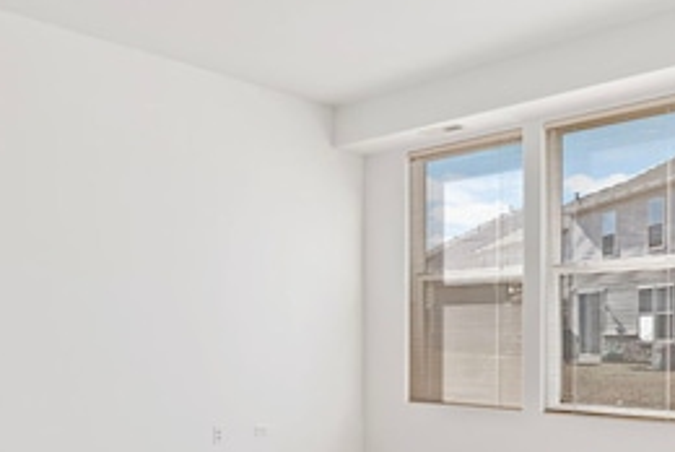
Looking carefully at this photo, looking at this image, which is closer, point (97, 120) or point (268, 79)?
point (97, 120)

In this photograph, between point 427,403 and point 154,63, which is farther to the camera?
point 427,403

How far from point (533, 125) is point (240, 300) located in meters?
2.24

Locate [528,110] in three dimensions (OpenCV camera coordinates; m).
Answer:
(1.16, -0.69, 5.45)

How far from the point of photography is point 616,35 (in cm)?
496

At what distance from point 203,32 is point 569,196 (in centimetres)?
258

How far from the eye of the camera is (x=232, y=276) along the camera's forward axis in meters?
5.32

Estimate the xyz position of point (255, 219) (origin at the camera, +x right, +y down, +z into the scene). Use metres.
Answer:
(-0.59, -0.03, 5.56)

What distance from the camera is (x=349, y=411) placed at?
20.1 feet

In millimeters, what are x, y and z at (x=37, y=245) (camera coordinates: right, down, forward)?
(-1651, 102, 4193)

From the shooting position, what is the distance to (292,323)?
5726 mm

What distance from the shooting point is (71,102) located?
4474mm

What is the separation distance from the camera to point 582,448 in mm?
5134

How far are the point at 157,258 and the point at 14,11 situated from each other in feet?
5.21

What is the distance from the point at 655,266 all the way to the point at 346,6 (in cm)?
239

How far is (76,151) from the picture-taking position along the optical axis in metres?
4.46

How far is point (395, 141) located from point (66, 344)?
2.99 m

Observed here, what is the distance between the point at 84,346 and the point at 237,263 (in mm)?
1343

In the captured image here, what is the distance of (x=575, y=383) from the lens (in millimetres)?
5335

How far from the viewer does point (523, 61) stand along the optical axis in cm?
533
